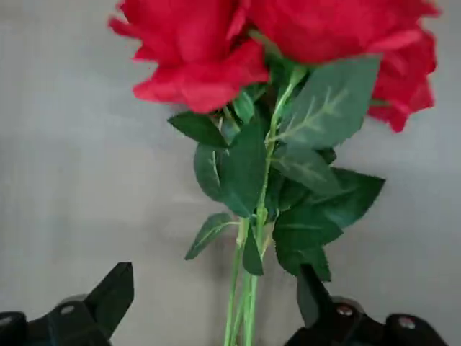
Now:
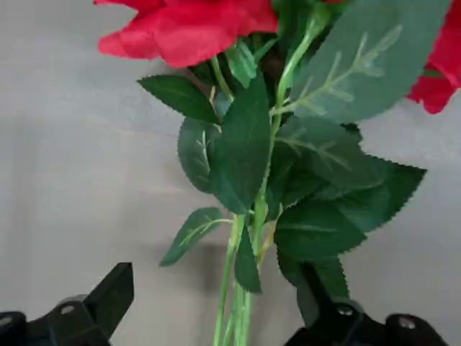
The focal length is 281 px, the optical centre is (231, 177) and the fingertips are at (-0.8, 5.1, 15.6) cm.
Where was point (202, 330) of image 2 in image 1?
[215, 313]
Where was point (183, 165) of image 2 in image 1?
[198, 178]
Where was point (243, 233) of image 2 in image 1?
[249, 233]
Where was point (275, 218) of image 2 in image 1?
[273, 220]
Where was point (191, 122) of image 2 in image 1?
[205, 146]
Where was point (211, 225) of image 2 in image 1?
[222, 227]
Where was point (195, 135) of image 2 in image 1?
[207, 155]
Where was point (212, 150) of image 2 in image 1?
[223, 168]
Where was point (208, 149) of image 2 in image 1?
[218, 166]
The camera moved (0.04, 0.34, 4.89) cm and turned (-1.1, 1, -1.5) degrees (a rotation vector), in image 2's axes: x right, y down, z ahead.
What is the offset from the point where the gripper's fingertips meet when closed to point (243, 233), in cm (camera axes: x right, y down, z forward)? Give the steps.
Match in image 1: (249, 233)
Lens distortion: small
Without the rotation = (249, 233) rotated by (1.1, -1, 1.5) degrees = (243, 228)
Disparity in y = 228 - 233 = -5 px, too small to triangulate
Depth ≈ 13.8 cm
Right of the camera = (x - centre x) · depth / focal length = (243 - 231) · 13.8 / 281 = 0.6 cm
Down from the camera = (y - centre y) · depth / focal length = (233 - 177) · 13.8 / 281 = 2.8 cm
Offset = (right, down, depth) - fingertips = (0.6, 2.8, 13.8) - (-0.8, 5.1, 15.6) = (1.4, -2.3, -1.8) cm
Is that point where the fingertips would close? no
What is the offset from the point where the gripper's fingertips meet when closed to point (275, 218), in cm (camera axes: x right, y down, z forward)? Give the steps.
Match in image 1: (273, 220)
Lens distortion: small
Without the rotation = (273, 220) rotated by (1.1, -1, 1.5) degrees = (267, 215)
Disparity in x = 267 - 275 = -8 px, too small to triangulate
Depth ≈ 15.3 cm
Right of the camera = (x - centre x) · depth / focal length = (275 - 231) · 15.3 / 281 = 2.4 cm
Down from the camera = (y - centre y) · depth / focal length = (218 - 177) · 15.3 / 281 = 2.2 cm
Offset = (right, down, depth) - fingertips = (2.4, 2.2, 15.3) - (-0.8, 5.1, 15.6) = (3.2, -2.9, -0.3) cm
Is that point where the fingertips would close? no
